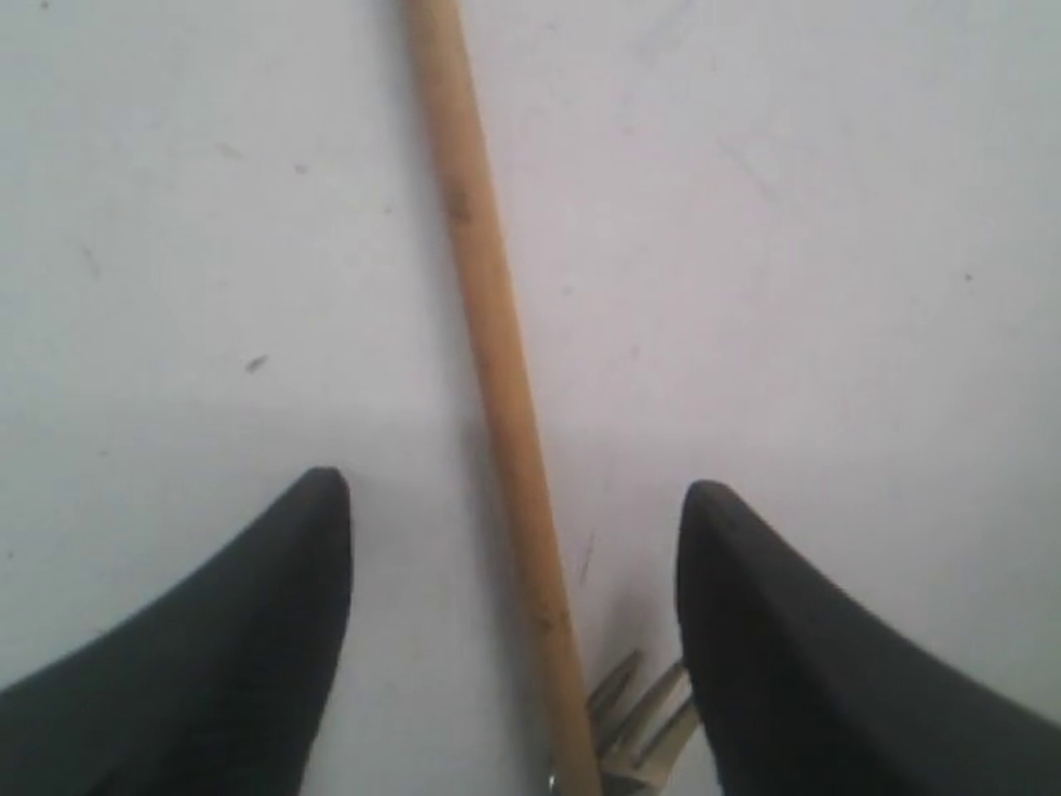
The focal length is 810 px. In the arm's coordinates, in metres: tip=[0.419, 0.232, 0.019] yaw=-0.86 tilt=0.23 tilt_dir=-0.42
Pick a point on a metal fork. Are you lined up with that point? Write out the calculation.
Metal fork: at (635, 766)
Spot straight below the gripper: (498, 520)
Offset right in the picture ≈ 0.027 m
Offset up in the picture ≈ -0.053 m
Picture right, in the arm's axes = (cos(yaw), sin(yaw)) = (cos(-0.86), sin(-0.86)) = (0.652, -0.758)
Picture up, in the arm's axes = (-sin(yaw), cos(yaw)) = (0.758, 0.652)
Move = offset right · picture right + offset up · picture up = 0.027 · (0.652, -0.758) + (-0.053) · (0.758, 0.652) = (-0.023, -0.055) m
Goal = tip + move = (0.419, 0.232) + (-0.023, -0.055) = (0.396, 0.177) m
Distance to move = √((-0.023)² + (-0.055)²) = 0.060 m
Lined up (within 0.02 m)? 0.060 ≥ 0.02, so no
